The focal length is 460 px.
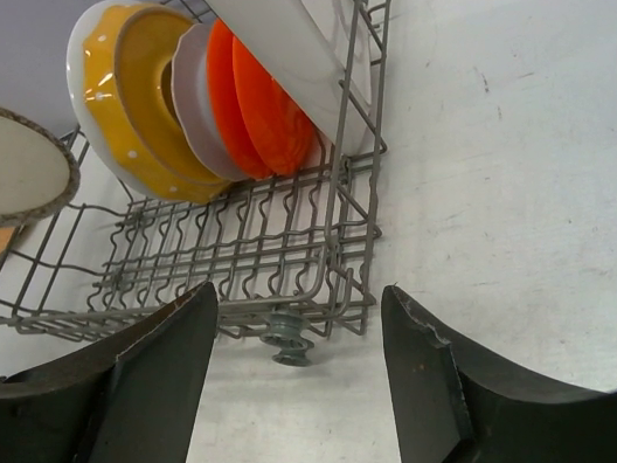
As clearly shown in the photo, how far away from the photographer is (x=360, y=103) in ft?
1.233

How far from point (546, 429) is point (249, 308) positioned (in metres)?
0.262

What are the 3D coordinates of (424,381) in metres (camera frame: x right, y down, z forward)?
(0.024, 0.030, 0.091)

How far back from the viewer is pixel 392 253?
36.0cm

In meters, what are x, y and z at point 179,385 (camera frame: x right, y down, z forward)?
(-0.031, 0.037, 0.109)

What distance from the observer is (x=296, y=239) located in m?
0.421

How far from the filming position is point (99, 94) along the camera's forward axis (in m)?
0.370

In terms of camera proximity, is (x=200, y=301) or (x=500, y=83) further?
(x=500, y=83)

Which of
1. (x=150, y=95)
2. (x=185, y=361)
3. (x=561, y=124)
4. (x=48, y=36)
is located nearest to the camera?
(x=185, y=361)

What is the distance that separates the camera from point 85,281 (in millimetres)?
584

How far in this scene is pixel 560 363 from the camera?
0.860 ft

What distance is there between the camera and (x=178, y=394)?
0.356 ft

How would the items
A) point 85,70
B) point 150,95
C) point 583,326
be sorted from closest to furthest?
point 583,326 < point 85,70 < point 150,95

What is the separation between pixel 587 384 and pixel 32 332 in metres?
0.507

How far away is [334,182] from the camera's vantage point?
0.985ft

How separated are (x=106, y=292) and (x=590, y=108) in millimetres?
513

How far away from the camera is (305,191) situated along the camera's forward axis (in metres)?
0.443

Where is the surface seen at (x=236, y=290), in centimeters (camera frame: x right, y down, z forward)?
(-6.7, 5.5, 42.9)

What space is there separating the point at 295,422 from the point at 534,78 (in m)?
0.328

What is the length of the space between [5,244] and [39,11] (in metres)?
0.367

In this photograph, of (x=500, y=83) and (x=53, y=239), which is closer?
(x=500, y=83)

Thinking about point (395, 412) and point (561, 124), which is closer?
point (395, 412)

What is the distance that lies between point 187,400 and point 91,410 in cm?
5.1
